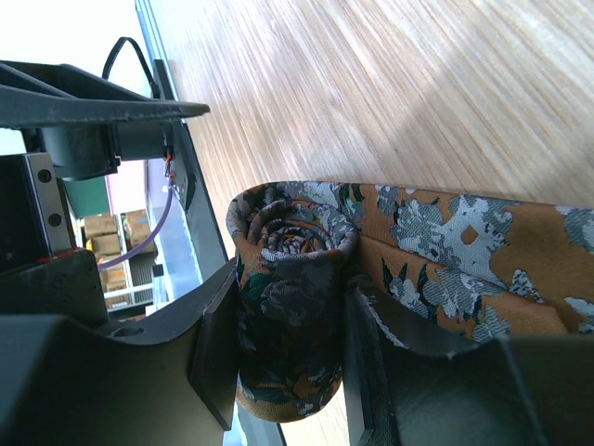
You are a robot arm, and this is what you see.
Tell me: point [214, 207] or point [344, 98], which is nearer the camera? Point [344, 98].
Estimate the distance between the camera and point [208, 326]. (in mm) About 82 millimetres.
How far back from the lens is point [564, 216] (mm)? About 73 millimetres.
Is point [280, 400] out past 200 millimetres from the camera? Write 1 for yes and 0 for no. 0
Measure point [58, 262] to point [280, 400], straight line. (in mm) About 119 millimetres.
